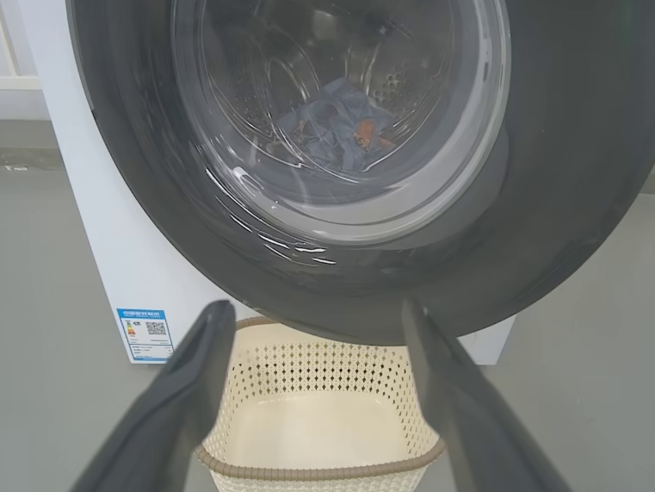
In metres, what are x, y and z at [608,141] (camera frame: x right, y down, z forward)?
(0.168, -0.062, 0.246)

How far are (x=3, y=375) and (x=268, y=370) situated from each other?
0.412 m

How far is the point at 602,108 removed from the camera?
24.3 cm

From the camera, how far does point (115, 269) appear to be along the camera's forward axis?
54.1cm

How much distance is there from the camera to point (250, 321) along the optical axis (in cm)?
56.7

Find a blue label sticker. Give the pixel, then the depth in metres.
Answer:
[145,335], 0.612 metres

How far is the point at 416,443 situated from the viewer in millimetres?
534

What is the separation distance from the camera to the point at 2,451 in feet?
1.778

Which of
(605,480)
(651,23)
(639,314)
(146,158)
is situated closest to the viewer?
(651,23)

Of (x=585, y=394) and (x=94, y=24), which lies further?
(x=585, y=394)

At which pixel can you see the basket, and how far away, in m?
[314, 472], 0.400 m

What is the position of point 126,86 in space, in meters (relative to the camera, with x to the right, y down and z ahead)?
(-0.185, -0.147, 0.384)

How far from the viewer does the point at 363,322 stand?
0.406 metres

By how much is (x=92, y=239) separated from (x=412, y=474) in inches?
17.63

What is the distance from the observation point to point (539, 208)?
0.294 meters

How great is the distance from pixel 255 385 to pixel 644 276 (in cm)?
85.8

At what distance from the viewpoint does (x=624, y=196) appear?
0.253m

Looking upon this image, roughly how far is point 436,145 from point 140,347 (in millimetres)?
502

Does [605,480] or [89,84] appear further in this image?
[605,480]
